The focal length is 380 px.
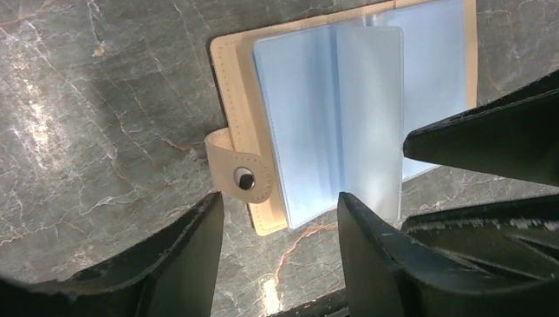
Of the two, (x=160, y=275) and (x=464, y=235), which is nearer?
(x=160, y=275)

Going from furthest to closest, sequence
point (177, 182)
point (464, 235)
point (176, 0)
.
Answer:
point (177, 182) > point (176, 0) > point (464, 235)

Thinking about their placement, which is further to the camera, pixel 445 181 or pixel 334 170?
pixel 445 181

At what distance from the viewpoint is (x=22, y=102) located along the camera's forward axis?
14.7 centimetres

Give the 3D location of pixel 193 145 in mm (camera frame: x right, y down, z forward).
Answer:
(-40, -6, 177)

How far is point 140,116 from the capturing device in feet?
0.542

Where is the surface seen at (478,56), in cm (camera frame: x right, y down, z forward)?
(12.6, -6.4, 23.3)

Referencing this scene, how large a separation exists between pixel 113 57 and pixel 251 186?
0.078m

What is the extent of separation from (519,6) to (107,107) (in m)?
0.251

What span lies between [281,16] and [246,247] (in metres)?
0.120

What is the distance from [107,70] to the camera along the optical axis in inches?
6.11

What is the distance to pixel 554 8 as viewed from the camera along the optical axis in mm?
249

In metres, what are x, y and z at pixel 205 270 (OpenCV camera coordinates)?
(-0.022, 0.034, 0.113)

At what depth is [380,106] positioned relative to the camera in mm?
202

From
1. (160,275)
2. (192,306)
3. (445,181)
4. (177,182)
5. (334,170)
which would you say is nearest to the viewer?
(160,275)

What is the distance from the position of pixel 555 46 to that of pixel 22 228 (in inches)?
13.25

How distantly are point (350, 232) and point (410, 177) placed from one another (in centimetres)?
12.9

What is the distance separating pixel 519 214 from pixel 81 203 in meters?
0.170

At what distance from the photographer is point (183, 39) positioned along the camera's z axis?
16.3 centimetres

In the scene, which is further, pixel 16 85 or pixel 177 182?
pixel 177 182

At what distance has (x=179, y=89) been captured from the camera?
168mm

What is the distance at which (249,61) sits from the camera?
177mm

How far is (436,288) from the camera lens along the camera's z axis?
0.059m
